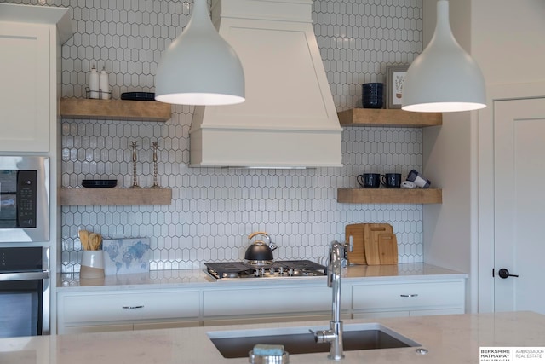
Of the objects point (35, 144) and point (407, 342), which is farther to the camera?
point (35, 144)

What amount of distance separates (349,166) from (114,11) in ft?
6.48

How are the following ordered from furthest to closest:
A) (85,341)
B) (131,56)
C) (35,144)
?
1. (131,56)
2. (35,144)
3. (85,341)

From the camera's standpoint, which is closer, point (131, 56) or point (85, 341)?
point (85, 341)

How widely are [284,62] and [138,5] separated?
111cm

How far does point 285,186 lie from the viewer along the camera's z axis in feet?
15.5

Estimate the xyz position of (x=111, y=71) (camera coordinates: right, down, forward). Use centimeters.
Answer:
(-108, -74, 440)

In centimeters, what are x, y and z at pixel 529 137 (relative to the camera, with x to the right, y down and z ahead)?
(164, -28, 421)

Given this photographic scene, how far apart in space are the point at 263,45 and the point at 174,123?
0.84 meters

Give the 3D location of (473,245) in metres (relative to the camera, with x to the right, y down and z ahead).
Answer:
(1.32, 0.42, 4.31)

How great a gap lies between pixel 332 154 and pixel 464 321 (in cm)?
159

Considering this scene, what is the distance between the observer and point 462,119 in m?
4.40

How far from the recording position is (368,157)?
4.89 m

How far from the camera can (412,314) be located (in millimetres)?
4285

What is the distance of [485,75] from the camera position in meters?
4.27

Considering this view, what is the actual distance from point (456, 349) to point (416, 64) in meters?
1.06

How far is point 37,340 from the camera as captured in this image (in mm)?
2549

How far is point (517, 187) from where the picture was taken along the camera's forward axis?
14.0 ft

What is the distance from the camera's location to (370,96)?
4.58 meters

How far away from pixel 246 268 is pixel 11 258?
1.42 metres

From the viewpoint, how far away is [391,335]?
8.86 ft

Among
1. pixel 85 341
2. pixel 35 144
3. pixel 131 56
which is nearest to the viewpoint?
pixel 85 341

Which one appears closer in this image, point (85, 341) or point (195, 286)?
point (85, 341)
